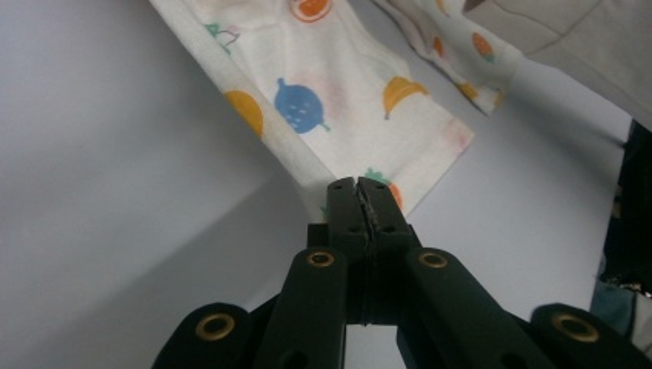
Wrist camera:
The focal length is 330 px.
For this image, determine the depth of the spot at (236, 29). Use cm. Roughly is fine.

approximately 16 centimeters

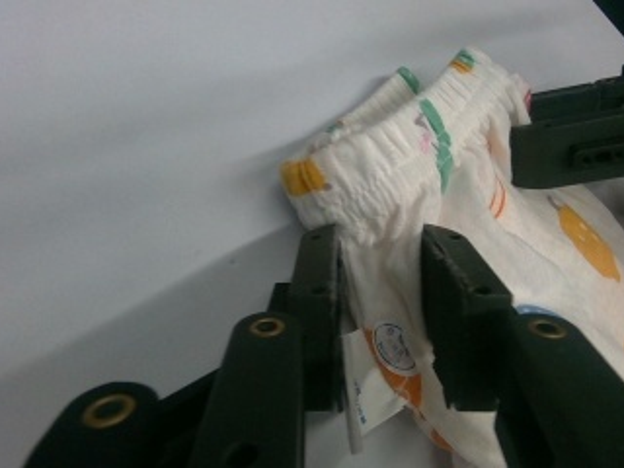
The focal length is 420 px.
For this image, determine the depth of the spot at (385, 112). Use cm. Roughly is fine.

approximately 15 centimeters

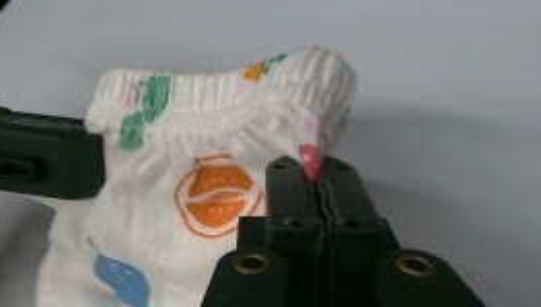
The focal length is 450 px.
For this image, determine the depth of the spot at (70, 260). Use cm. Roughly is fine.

approximately 17 centimeters

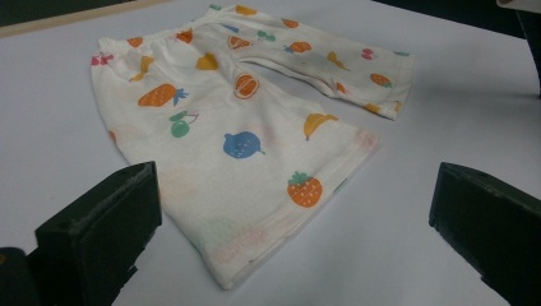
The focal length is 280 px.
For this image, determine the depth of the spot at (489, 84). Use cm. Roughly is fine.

approximately 32 centimeters

